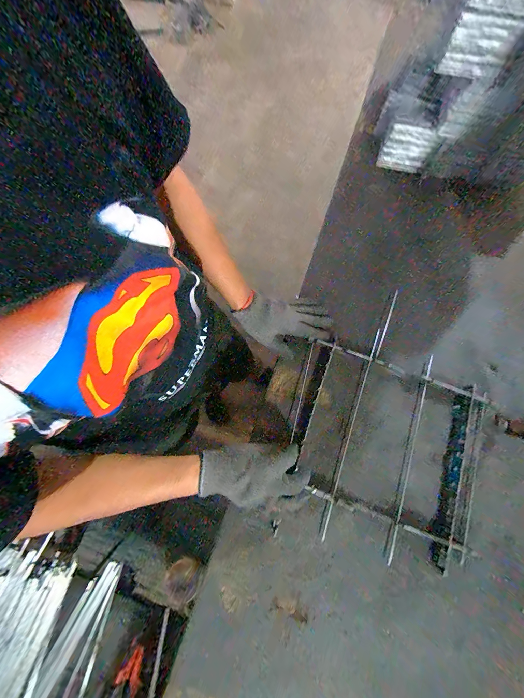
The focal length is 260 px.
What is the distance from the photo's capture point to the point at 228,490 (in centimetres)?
40.5

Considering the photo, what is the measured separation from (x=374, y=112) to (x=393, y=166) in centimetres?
12.8

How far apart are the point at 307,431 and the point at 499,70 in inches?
27.90

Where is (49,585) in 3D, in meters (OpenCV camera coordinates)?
(-0.433, 0.482, 0.532)

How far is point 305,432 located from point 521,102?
2.279ft

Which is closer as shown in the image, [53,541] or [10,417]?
[10,417]

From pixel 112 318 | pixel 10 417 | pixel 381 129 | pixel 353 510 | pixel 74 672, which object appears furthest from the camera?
pixel 381 129

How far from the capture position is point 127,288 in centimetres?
21.7

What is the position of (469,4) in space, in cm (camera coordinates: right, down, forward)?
(31.8, -52.9, 40.0)

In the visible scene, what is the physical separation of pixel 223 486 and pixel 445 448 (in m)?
0.399

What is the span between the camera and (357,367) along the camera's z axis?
0.501m

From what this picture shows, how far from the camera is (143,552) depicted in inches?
24.93

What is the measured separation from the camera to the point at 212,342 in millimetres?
473

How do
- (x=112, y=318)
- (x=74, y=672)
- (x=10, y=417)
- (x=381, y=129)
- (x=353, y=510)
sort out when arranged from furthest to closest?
(x=381, y=129)
(x=74, y=672)
(x=353, y=510)
(x=112, y=318)
(x=10, y=417)

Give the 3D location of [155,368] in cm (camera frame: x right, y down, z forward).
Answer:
(-13.0, 2.4, 31.8)

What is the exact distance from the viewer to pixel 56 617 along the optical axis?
0.511 meters

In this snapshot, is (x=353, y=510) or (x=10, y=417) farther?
(x=353, y=510)

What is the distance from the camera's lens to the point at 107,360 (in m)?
0.230

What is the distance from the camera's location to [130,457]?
0.378 m

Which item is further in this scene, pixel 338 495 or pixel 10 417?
pixel 338 495

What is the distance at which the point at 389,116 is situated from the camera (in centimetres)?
61.8

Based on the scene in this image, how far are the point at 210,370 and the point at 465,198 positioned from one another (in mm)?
716

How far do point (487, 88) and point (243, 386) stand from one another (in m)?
0.705
